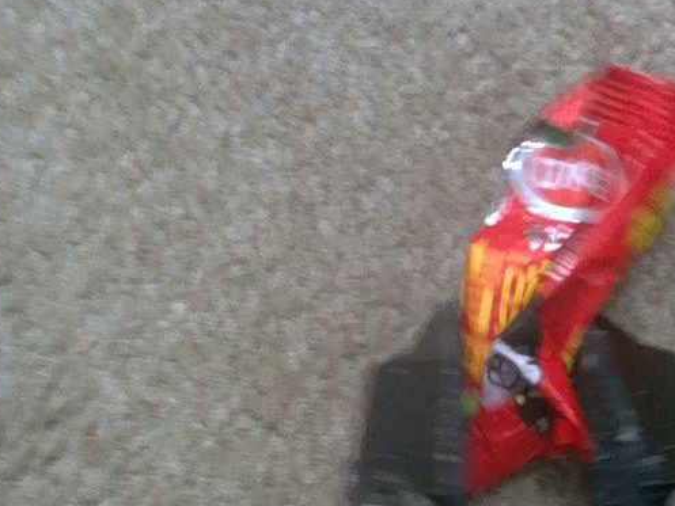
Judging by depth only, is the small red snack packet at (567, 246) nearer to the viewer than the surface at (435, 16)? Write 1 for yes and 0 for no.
1
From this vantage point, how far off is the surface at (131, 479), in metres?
About 0.133 metres.
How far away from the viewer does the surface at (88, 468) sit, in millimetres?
About 135 millimetres.
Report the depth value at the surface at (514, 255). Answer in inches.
About 4.3 inches.
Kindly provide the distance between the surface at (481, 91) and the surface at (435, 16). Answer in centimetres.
About 1.7 centimetres.
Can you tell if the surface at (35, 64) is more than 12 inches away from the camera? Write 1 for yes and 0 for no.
0
